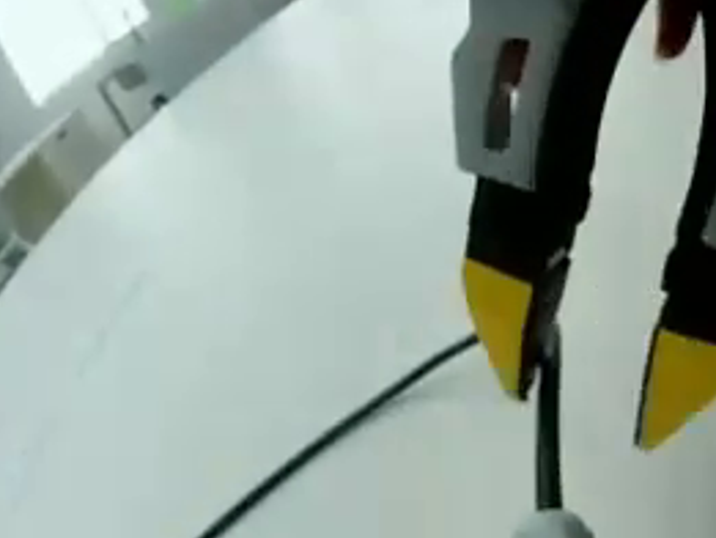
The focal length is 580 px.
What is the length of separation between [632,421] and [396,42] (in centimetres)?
71.2

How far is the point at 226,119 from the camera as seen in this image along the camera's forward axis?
2.988 ft

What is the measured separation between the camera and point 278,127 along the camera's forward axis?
742 millimetres

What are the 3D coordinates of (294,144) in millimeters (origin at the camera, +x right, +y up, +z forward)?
(-79, 143, 667)

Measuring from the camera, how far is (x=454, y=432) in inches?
10.83

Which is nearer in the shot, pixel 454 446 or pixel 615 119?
pixel 454 446

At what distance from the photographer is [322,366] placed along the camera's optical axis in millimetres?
358

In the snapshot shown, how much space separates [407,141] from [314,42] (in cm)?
62.1

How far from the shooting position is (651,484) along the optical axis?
203mm

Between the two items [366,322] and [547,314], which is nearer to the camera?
[547,314]

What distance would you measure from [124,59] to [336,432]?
3.202 meters

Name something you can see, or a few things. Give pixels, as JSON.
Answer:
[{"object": "black cable", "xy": [229, 520]}]

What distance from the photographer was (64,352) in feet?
1.966

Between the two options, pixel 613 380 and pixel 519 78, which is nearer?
pixel 519 78

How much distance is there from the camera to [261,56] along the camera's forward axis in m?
1.185

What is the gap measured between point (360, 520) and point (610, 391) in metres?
0.137

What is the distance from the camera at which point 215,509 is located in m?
0.320

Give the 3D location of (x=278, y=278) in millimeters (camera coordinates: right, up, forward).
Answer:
(-64, -7, 461)
